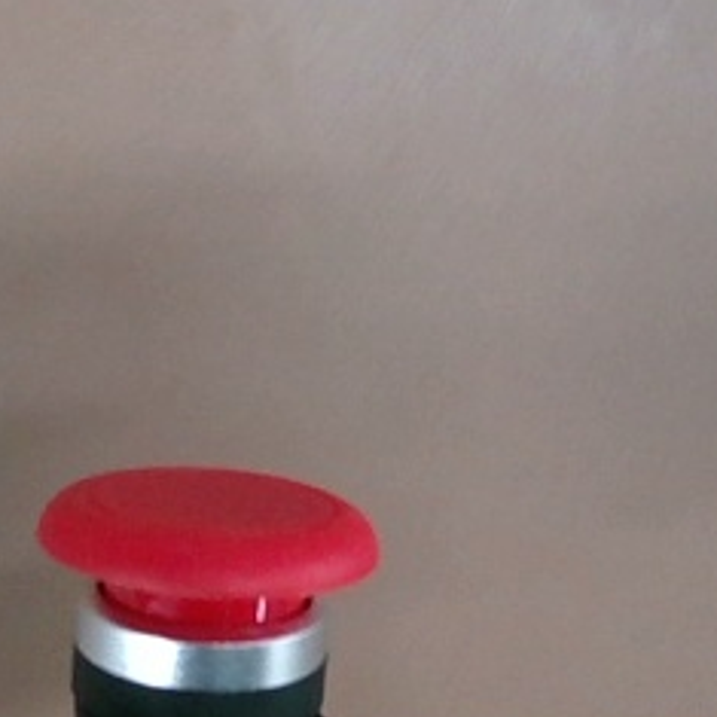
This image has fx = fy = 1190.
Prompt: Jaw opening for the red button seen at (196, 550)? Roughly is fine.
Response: From the image, the width of the red button seen at (196, 550) is estimated at 4 centimeters.

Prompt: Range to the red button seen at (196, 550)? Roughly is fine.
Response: In camera coordinates, the red button seen at (196, 550) has a depth of 13 centimeters.

